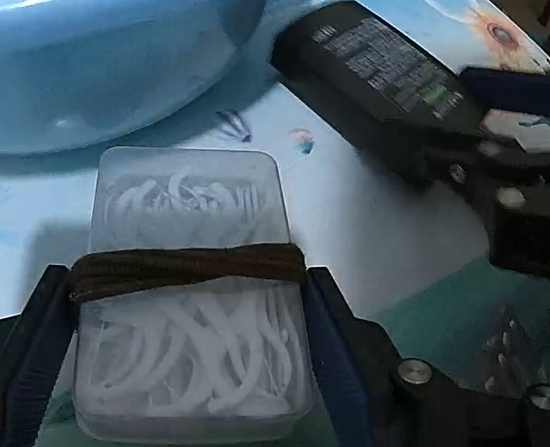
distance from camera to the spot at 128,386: 9 centimeters
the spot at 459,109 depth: 18 centimeters
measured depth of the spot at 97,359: 10 centimeters
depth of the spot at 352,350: 9 centimeters
